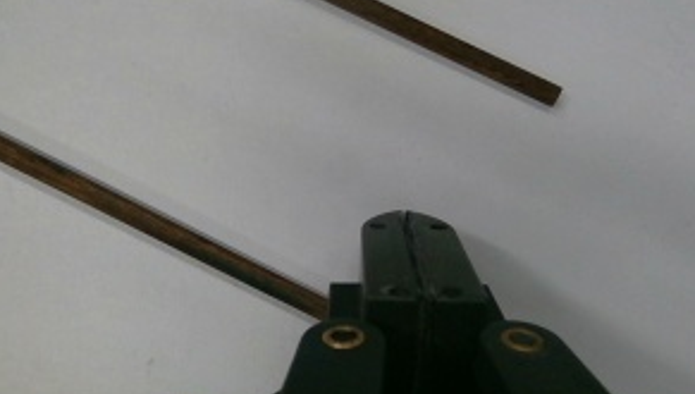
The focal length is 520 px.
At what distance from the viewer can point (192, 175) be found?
0.13 metres

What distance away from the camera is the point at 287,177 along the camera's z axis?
0.416ft

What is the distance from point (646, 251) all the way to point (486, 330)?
0.229 feet

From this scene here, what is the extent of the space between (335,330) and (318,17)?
0.331 feet

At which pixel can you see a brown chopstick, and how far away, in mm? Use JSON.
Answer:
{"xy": [70, 180], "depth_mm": 129}

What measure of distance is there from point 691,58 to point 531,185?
58mm

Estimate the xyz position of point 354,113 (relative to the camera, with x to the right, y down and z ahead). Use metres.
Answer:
(0.002, -0.021, 0.133)

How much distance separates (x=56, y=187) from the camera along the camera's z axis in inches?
5.05

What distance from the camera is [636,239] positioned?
12.0 centimetres

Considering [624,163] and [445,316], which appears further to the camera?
[624,163]

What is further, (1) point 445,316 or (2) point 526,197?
(2) point 526,197

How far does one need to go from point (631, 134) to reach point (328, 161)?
7.6 cm

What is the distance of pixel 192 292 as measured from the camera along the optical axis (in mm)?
119

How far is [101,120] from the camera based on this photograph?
13.3 cm

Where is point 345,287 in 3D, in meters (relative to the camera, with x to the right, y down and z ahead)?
(0.000, 0.016, 0.088)

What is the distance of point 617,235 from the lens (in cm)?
12.1

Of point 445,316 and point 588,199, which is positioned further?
point 588,199

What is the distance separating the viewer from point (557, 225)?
12.2 cm
